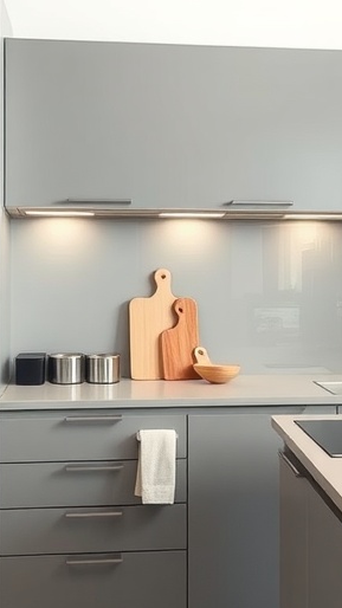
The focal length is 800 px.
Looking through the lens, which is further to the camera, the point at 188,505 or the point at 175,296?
the point at 175,296

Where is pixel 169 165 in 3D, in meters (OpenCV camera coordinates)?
(-0.01, -0.50, 2.91)

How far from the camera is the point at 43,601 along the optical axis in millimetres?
2615

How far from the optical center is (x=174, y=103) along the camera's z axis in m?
2.90

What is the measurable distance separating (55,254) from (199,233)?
1.92 ft

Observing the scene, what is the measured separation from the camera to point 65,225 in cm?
317

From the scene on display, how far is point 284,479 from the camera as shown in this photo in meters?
2.00

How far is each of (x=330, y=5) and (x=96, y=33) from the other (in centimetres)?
98

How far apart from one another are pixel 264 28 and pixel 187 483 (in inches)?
72.6

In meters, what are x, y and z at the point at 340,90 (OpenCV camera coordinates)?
(0.63, -0.79, 3.00)

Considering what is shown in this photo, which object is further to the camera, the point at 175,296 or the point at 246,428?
the point at 175,296

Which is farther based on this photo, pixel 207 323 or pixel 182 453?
pixel 207 323

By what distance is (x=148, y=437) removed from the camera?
2.62 meters

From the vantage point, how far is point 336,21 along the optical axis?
333 centimetres

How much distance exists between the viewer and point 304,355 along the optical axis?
3.33 metres

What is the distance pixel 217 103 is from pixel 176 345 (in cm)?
94

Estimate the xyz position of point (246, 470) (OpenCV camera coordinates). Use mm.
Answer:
(254, 561, 2720)

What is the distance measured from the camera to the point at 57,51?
2828mm

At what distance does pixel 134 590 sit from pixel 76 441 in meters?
0.53

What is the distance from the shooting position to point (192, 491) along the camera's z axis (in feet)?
8.83

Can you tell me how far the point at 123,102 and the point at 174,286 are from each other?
2.54 feet
